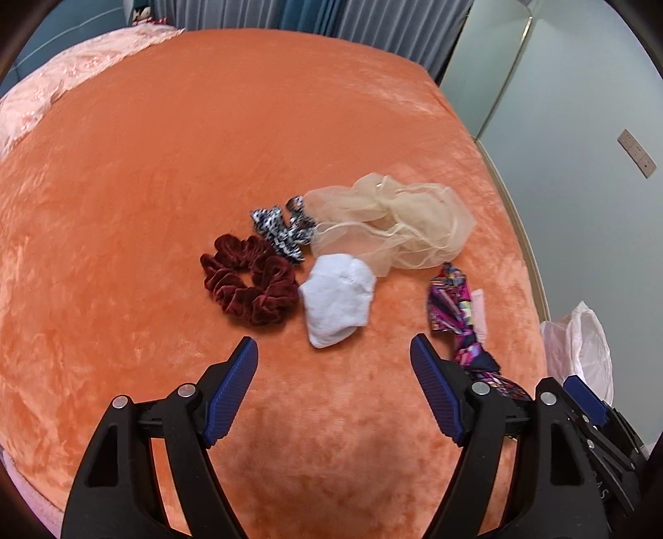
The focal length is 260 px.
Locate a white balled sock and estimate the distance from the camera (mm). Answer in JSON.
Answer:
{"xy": [338, 299], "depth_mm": 183}

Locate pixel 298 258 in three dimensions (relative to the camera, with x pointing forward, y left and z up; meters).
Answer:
(0.222, 0.030, 0.010)

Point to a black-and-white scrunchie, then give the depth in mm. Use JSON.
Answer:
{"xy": [282, 228], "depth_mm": 228}

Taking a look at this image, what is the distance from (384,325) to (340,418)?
9.1 cm

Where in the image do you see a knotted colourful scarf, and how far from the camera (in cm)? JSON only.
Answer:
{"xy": [452, 307], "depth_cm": 21.4}

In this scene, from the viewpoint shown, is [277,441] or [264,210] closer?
[277,441]

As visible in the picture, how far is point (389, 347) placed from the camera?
21.4cm

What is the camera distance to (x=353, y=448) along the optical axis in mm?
163

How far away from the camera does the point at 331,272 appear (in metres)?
0.187

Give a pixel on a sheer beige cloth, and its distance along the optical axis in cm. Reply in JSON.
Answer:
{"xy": [394, 224], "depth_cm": 23.5}

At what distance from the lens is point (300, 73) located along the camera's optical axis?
1.619ft

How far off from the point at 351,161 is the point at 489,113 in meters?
1.977

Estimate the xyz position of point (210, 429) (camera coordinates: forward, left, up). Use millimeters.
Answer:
(60, 37, -49)

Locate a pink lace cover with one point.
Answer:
[62, 75]

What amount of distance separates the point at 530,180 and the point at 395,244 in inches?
59.14

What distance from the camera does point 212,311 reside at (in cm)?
19.4

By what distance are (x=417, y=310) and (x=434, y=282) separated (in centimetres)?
3.3

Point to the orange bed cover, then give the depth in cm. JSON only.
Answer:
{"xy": [166, 207], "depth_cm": 23.1}

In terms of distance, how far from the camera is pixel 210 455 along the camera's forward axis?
135mm

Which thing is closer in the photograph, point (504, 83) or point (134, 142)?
point (134, 142)

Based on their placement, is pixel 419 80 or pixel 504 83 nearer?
pixel 419 80

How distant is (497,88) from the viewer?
49.58 inches

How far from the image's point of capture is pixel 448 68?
4.097 ft
